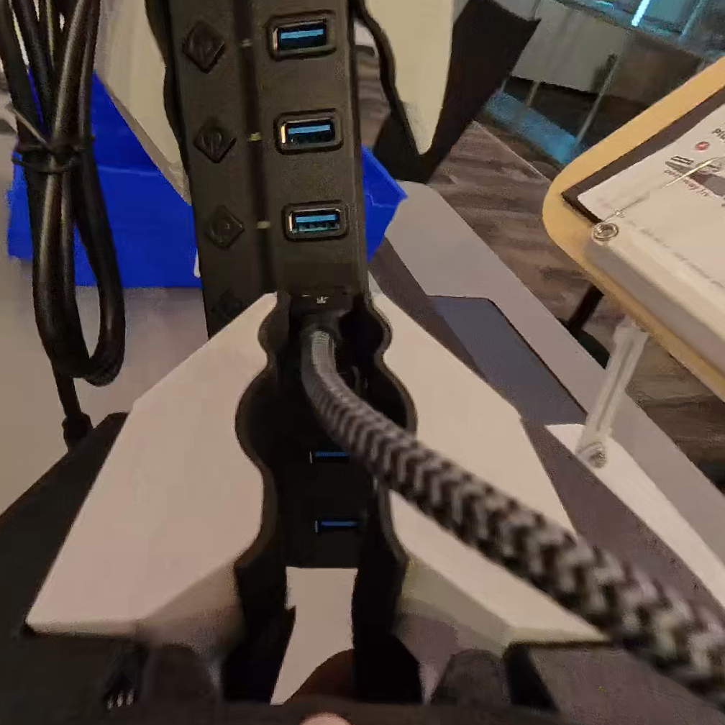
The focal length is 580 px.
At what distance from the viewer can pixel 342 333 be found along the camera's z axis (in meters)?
0.144

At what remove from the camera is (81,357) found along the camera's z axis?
0.453ft

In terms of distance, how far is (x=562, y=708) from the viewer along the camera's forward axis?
5.8cm

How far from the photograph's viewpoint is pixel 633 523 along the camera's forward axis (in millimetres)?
79

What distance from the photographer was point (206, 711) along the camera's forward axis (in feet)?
0.170

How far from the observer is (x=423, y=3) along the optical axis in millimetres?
143

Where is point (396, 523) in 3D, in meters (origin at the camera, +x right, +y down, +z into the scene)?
(0.004, 0.021, 0.076)

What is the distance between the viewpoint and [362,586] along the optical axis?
0.970 ft

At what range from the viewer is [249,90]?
14.5 centimetres

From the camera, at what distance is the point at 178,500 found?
0.077 meters
